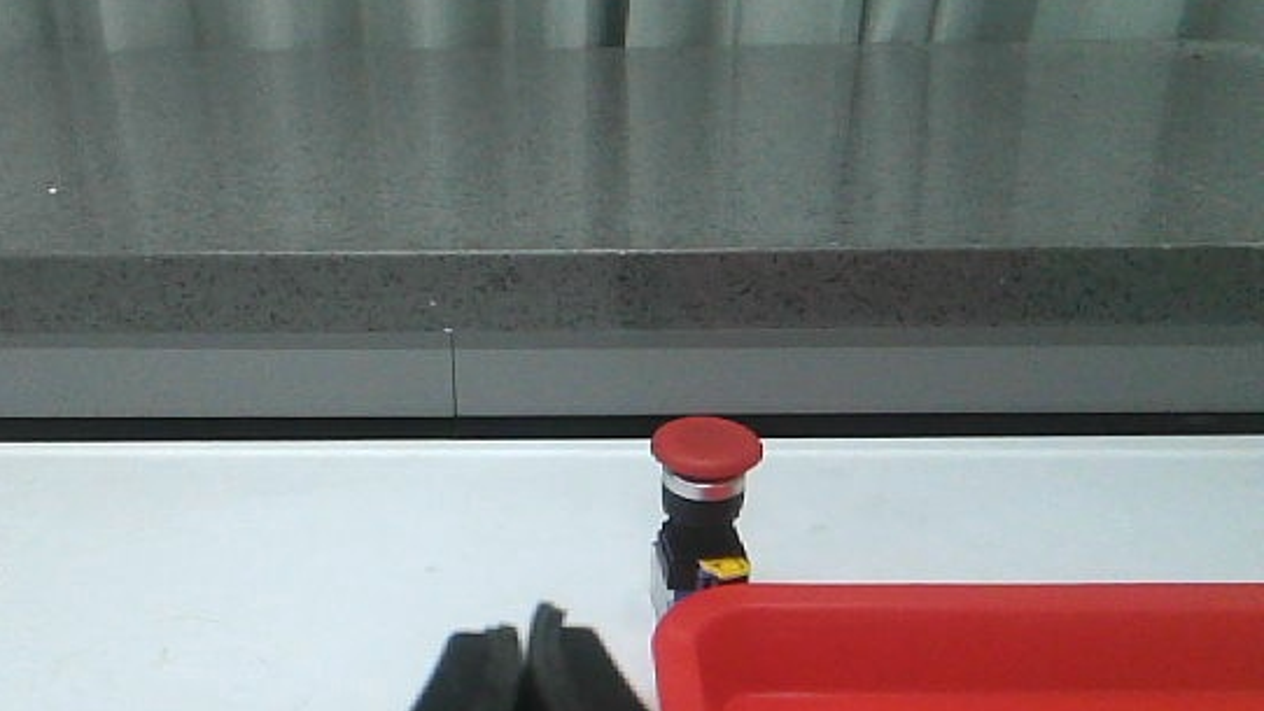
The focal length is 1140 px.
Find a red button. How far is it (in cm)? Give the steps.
Position in the image: (696, 446)
Edge pixels: (654, 449), (763, 449)
Size in pixels = 763 - 654 = 109 px
True size ≈ 3.7 cm
Distance from the camera = focal length × true size / size in pixels = 1140 × 3.7 / 109 = 38.7 cm
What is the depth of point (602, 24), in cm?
110.9
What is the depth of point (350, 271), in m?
0.527
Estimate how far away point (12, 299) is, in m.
0.537
